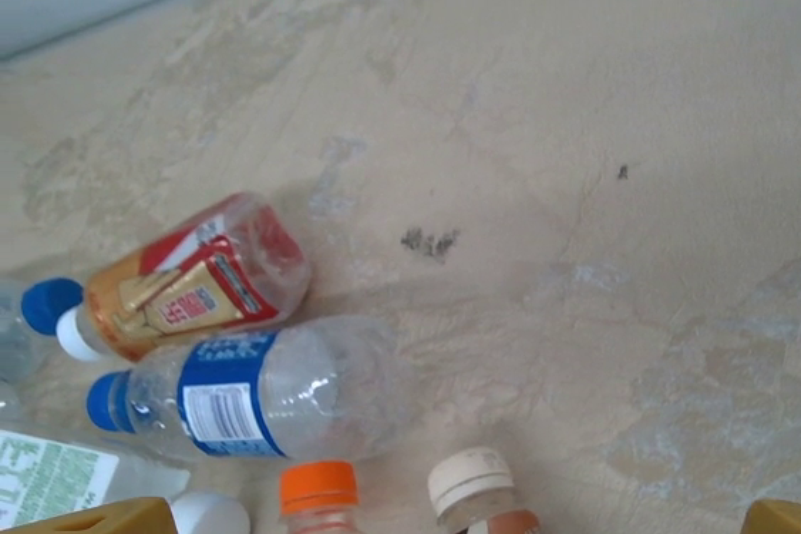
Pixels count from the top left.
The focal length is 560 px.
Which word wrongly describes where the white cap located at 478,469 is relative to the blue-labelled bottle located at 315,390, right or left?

left

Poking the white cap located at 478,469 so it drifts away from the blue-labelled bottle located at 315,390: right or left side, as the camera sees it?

left

